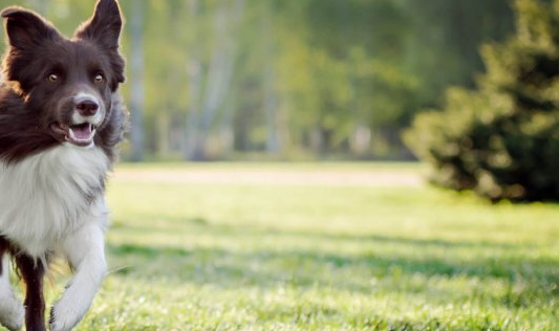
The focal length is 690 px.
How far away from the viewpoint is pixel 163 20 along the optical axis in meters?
36.9

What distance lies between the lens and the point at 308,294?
556 centimetres

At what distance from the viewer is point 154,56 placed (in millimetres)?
38173

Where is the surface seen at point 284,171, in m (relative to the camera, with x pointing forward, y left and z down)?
(27.89, -0.20, 0.24)

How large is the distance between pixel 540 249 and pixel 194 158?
29.7m

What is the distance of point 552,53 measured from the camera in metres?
15.5

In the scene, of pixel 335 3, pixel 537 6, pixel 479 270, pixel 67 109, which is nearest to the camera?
pixel 67 109

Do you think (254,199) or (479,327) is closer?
(479,327)

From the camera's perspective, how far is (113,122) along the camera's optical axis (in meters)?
3.80

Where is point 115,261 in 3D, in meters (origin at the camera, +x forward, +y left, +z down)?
(7.65, 1.85, 1.08)

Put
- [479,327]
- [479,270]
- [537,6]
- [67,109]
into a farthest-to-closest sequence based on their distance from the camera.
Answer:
1. [537,6]
2. [479,270]
3. [479,327]
4. [67,109]

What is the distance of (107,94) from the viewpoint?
366cm

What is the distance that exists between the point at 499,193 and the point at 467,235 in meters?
5.58

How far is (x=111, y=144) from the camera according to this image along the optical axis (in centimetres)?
381

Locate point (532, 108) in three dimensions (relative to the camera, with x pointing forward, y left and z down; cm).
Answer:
(1583, -557, -126)

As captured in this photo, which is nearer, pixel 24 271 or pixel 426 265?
pixel 24 271

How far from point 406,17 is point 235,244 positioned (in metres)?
33.5

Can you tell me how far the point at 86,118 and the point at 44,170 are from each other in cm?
41

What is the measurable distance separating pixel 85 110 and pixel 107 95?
1.20 ft

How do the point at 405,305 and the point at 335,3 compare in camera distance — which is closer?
the point at 405,305

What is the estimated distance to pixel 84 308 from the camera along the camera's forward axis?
10.9 feet

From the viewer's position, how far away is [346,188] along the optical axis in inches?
794

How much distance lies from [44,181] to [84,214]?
28 cm
